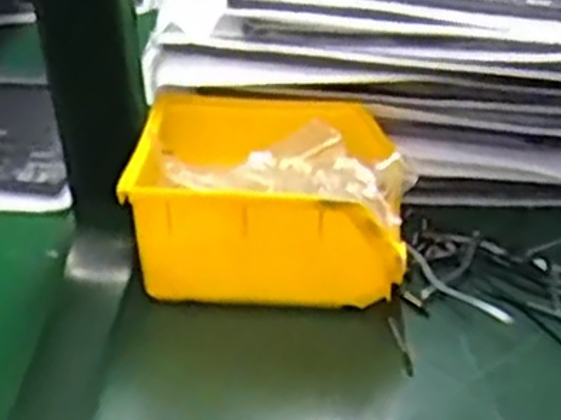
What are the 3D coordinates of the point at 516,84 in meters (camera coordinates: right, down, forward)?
(0.128, -0.068, 0.530)

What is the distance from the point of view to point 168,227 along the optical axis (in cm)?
47.6

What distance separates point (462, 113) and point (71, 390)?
26.0cm

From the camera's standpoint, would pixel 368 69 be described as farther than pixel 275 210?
Yes

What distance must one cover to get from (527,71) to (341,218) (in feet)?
0.479

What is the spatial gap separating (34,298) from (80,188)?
0.066m

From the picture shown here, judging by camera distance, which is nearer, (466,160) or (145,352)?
(145,352)

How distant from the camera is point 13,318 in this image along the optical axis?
1.667 feet

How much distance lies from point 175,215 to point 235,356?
0.253 feet

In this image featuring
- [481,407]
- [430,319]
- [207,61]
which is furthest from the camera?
[207,61]

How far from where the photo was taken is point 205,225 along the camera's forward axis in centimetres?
47.4

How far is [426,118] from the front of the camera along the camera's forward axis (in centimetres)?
55.4

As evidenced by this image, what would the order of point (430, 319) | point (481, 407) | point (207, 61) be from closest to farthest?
point (481, 407), point (430, 319), point (207, 61)

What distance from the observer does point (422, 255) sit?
0.535 metres

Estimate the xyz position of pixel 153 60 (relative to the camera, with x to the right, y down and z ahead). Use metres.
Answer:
(-0.072, -0.085, 0.556)

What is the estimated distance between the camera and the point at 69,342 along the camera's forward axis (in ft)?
1.606

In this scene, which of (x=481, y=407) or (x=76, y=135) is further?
(x=76, y=135)

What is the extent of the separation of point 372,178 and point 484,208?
0.358 ft

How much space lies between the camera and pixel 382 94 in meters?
0.545

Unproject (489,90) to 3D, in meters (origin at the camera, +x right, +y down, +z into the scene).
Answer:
(0.115, -0.066, 0.535)

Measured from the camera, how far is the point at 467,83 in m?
0.535

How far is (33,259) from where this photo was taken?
0.555 meters

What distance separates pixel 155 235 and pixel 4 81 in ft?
1.058
